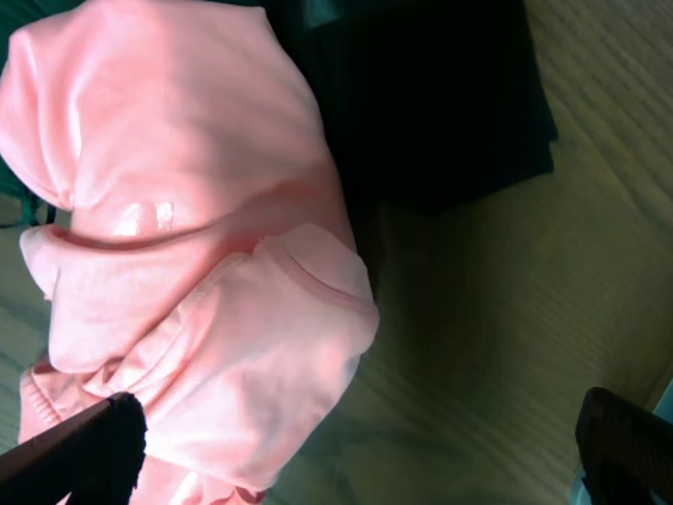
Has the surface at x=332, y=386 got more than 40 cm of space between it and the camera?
No.
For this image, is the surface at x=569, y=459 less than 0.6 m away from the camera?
Yes.
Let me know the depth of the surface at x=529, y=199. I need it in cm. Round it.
26 cm.
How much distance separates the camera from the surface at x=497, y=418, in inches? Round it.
11 in.
